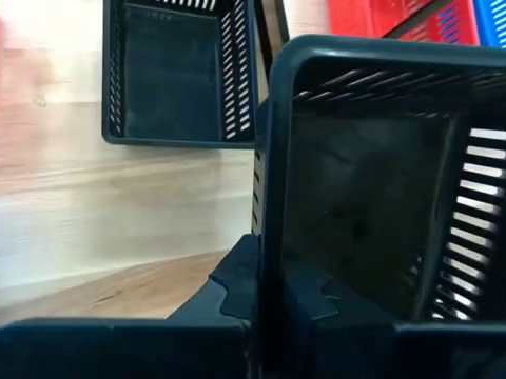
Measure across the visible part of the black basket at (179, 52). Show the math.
Actual size ≈ 11.3 cm
Opposite edges: (103, 74), (255, 74)
Size in pixels = 255 - 103 = 152 px
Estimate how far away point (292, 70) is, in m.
0.071
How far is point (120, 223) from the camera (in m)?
0.275
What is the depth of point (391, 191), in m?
0.156
